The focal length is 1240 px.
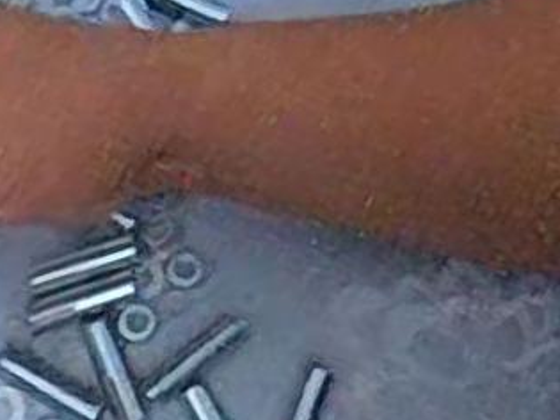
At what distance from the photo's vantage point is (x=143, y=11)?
17.62 inches

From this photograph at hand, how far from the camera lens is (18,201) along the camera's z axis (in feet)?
1.14

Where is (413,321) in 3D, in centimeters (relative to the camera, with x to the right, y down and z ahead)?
(4.6, 3.9, 43.7)

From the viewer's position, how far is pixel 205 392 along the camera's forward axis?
1.367 feet

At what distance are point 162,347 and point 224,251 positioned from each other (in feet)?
0.13

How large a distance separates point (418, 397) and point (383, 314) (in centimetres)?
3.2

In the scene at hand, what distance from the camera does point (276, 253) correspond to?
1.410 ft

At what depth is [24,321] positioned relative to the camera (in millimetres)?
421

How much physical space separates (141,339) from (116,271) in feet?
0.08

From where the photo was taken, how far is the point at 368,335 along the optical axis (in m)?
0.43

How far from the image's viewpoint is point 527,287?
1.450 feet

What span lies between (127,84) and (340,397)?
139mm

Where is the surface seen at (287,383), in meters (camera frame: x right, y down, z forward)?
(0.002, 0.059, 0.426)

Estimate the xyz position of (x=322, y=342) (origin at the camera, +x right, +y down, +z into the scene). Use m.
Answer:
(0.015, 0.046, 0.431)

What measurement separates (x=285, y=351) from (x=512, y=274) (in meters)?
0.09

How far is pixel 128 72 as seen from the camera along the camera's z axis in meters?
0.36

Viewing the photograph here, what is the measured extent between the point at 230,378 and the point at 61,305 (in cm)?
6.3

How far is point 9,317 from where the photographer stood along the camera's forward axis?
1.382ft
